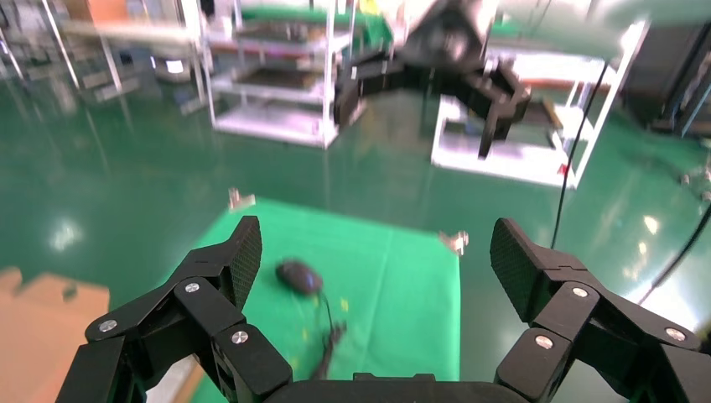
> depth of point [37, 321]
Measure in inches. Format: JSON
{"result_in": 22.7}
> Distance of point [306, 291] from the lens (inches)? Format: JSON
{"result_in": 25.5}
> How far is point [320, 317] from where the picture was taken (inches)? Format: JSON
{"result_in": 24.5}
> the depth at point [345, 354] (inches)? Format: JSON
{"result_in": 22.4}
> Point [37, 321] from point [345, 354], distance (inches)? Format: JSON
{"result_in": 19.4}
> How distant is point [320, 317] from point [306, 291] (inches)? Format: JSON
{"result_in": 2.1}
